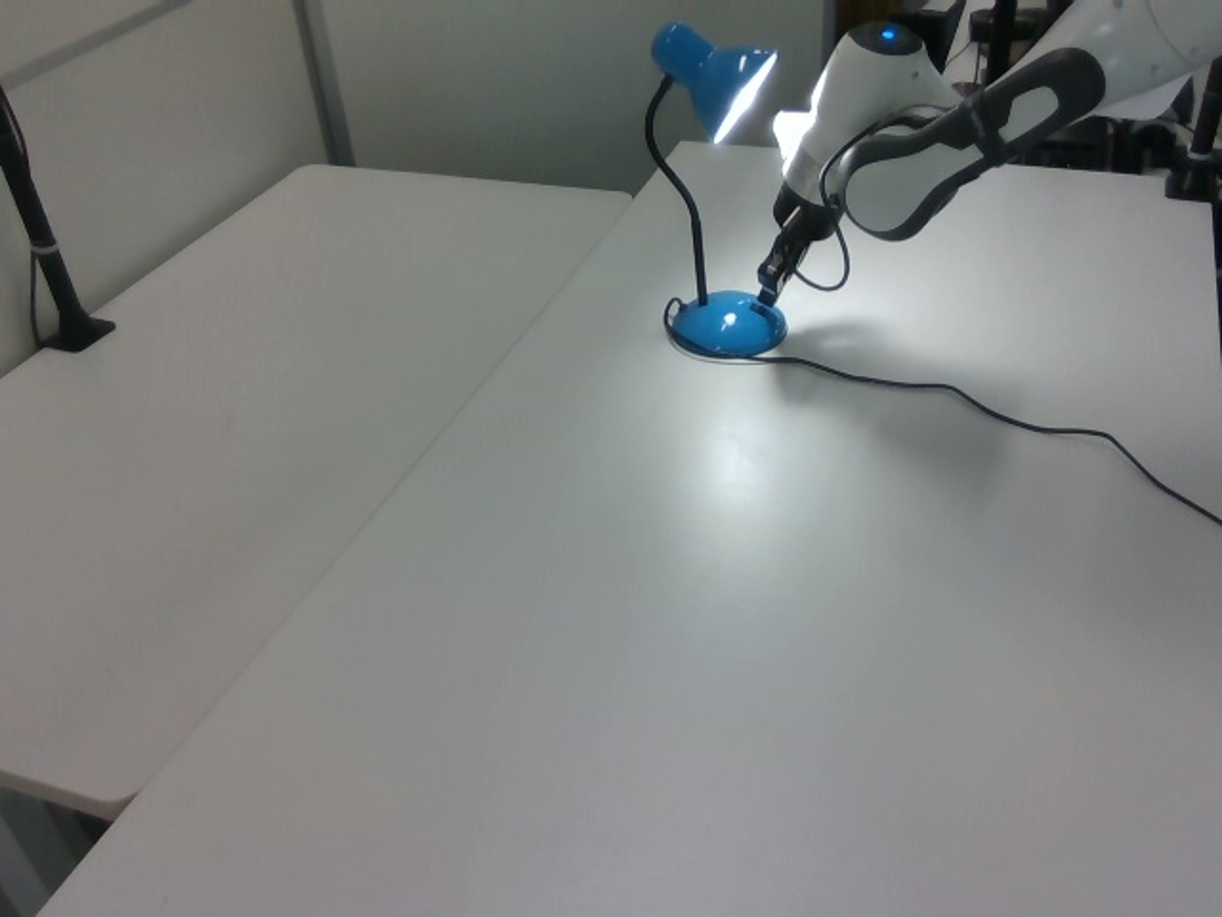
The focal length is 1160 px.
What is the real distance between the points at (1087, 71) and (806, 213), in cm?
35.2
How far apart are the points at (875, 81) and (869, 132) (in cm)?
5.8
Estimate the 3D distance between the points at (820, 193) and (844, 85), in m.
0.12
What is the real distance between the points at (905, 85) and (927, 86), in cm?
2.0
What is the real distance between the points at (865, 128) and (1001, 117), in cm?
18.0
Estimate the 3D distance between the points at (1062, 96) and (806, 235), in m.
0.35
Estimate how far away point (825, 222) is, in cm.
125.5
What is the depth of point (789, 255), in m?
1.29
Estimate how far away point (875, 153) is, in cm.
106.7
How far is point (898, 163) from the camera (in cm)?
105.4
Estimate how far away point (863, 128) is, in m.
1.15
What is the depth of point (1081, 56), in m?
0.95
